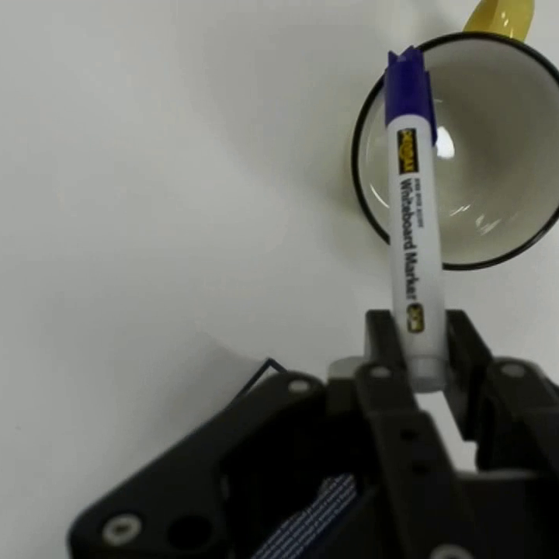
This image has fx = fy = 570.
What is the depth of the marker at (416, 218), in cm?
17.3
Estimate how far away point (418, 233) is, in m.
0.170
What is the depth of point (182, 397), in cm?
35.1
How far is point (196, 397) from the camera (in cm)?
35.2
